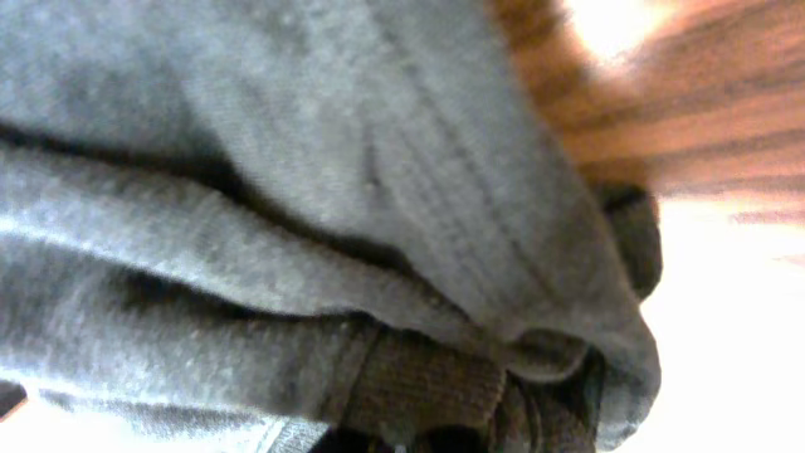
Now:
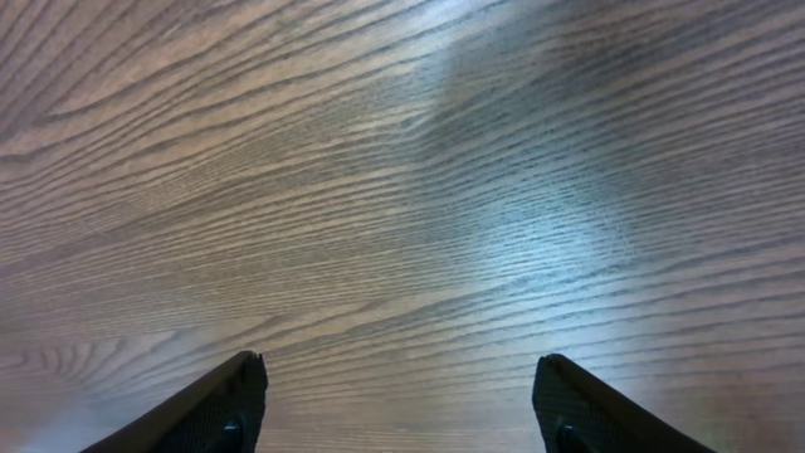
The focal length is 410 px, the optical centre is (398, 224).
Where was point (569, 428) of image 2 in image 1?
on the gripper
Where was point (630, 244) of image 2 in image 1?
out of view
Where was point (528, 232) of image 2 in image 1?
out of view
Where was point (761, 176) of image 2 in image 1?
out of view
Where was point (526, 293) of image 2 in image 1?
out of view
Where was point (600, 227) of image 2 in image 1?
out of view
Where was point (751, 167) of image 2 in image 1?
out of view
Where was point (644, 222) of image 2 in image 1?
out of view
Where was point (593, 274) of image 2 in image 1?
out of view
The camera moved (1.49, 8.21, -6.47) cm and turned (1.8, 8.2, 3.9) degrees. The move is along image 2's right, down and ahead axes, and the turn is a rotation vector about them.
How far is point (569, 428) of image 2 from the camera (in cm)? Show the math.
In image 1: it moves with the camera, so can't triangulate
Estimated depth: about 7.8 cm
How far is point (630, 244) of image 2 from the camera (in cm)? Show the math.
In image 1: out of view, so can't triangulate
Estimated depth: about 17.4 cm
